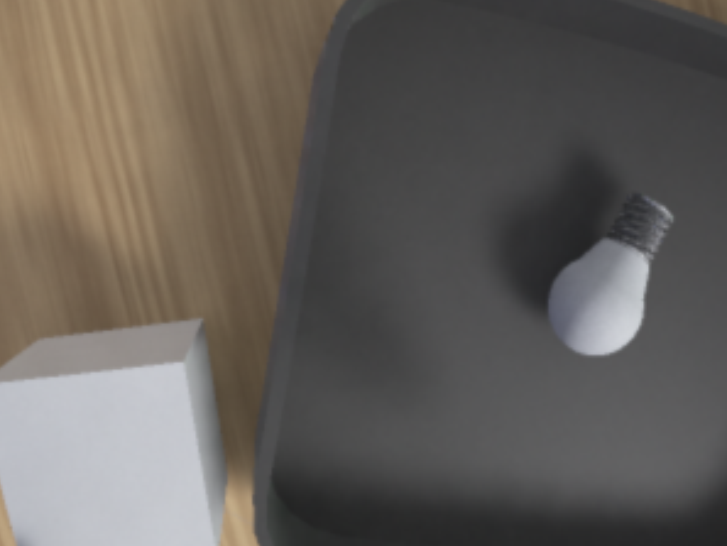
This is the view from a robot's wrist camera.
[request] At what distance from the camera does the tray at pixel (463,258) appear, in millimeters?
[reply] 158 mm
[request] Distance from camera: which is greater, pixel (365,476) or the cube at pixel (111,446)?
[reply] pixel (365,476)
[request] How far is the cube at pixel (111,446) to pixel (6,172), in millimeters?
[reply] 69 mm
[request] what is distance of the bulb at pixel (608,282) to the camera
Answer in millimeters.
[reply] 143 mm
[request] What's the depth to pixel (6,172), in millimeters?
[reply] 145 mm
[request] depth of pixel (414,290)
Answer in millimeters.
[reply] 158 mm
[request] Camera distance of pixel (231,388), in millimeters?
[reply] 158 mm
